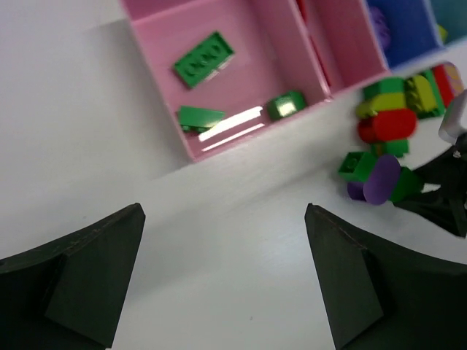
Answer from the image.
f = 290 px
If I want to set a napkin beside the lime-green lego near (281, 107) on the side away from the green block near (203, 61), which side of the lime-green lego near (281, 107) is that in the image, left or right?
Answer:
Right.
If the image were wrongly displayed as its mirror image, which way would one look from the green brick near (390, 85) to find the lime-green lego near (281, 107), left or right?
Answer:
Right.
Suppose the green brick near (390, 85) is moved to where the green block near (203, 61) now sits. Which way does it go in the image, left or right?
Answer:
Left.
